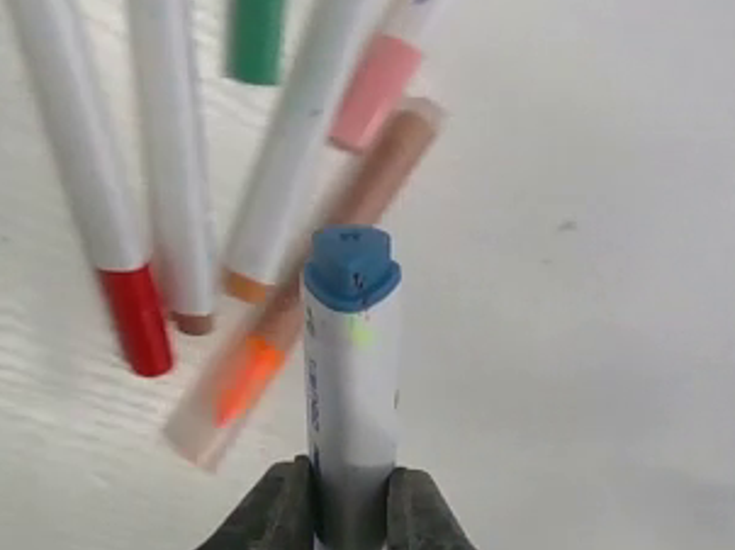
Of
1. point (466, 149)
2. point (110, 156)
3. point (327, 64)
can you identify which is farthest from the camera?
point (466, 149)

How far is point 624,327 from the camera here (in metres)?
0.34

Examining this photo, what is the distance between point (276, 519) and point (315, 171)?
15.2 centimetres

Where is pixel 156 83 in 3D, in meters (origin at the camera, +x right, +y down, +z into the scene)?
(-0.049, -0.044, 0.227)

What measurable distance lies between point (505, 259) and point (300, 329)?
0.08 meters

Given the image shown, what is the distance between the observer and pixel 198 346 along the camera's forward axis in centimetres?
25.6

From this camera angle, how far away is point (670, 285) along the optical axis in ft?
1.15

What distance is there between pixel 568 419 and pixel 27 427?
7.50 inches

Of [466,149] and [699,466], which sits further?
[699,466]

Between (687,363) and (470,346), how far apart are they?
0.368 feet

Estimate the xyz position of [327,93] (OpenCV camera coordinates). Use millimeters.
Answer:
(-10, -46, 250)

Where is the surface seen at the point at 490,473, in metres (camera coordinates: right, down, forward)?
(0.043, 0.070, 0.328)

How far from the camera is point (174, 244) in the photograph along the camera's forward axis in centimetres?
23.8

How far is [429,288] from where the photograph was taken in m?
0.29

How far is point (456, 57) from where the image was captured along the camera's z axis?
0.27 metres

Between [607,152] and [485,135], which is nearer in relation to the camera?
[485,135]

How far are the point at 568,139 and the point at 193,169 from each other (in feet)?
0.42

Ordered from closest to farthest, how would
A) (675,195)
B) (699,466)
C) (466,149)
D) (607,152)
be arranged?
(466,149), (607,152), (675,195), (699,466)

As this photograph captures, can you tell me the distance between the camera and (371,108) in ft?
0.84

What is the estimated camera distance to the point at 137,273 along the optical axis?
0.767 ft

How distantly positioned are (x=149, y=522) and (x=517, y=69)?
16.8 cm

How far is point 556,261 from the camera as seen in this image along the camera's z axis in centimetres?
31.6
